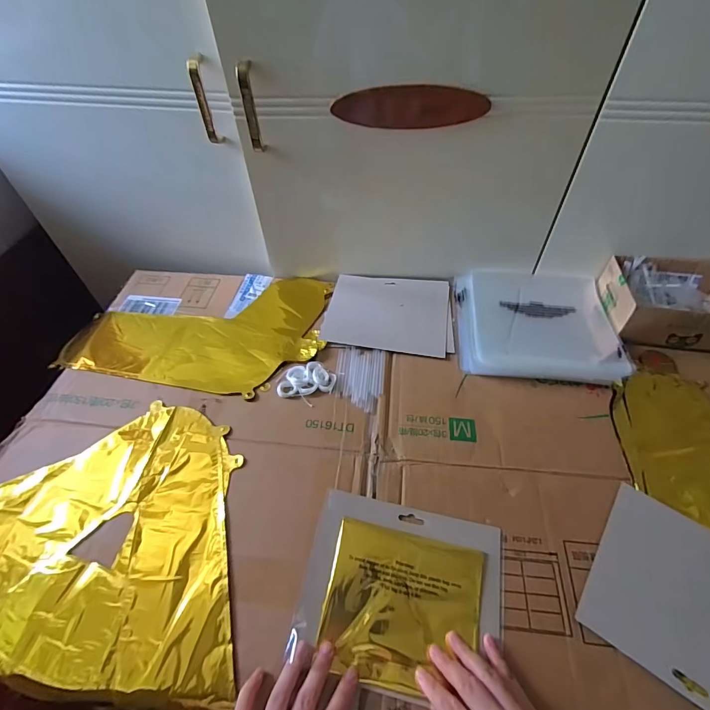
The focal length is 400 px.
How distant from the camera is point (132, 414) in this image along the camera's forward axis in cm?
54.4

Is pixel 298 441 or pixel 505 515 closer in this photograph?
pixel 505 515

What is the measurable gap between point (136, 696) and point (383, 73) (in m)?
1.311

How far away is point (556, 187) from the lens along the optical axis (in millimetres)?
628

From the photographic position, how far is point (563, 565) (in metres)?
0.415

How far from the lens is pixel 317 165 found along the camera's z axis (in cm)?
64.1

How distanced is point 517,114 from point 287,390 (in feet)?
1.794

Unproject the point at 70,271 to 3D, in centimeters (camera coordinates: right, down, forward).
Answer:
(-62.1, -18.3, 86.6)

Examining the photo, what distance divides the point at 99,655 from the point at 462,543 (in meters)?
0.372

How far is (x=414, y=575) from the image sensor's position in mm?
408

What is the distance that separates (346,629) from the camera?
38.4cm

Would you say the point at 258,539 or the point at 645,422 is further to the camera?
the point at 645,422

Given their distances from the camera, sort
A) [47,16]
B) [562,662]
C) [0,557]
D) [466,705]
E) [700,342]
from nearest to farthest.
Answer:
1. [466,705]
2. [562,662]
3. [0,557]
4. [700,342]
5. [47,16]

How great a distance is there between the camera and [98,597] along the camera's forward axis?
40.5cm

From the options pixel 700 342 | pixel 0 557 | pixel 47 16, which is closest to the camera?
pixel 0 557

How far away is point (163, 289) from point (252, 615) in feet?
1.821

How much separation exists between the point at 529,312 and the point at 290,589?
51.5cm

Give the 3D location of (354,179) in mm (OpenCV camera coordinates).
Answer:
(0, -298, 675)

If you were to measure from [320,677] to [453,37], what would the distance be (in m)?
1.260

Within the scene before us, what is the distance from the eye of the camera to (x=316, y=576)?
0.409 m

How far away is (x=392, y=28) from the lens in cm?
99.3

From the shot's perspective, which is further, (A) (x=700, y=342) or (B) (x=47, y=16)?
(B) (x=47, y=16)

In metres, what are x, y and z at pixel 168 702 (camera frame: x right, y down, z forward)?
(-0.169, 0.315, 0.359)
